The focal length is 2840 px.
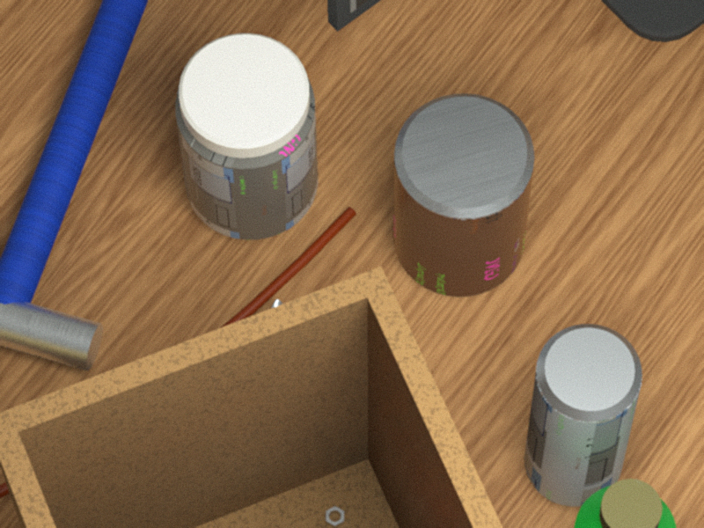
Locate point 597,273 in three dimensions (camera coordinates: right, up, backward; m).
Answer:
(0.137, -0.005, -1.588)

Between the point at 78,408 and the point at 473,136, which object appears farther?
the point at 473,136

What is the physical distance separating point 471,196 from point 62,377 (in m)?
0.255

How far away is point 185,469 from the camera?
1.443 metres

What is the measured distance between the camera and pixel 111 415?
1343 mm

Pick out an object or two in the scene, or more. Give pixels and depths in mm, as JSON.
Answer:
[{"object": "nut", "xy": [330, 513], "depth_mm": 1524}]

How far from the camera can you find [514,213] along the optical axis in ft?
4.940

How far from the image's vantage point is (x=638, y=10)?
1.646 metres

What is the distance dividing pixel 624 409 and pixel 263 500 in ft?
0.733

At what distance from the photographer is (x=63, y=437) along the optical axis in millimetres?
1343

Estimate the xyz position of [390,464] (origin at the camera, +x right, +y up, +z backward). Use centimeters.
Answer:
(2.0, -10.3, -146.8)

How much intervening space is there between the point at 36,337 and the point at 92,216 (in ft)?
0.301

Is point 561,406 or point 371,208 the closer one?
point 561,406

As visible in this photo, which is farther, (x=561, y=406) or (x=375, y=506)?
(x=375, y=506)

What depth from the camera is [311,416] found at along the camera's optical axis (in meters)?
1.450

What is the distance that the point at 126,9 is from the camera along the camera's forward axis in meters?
1.633

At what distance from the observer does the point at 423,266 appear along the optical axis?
1.555 m

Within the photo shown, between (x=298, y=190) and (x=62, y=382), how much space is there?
168 mm
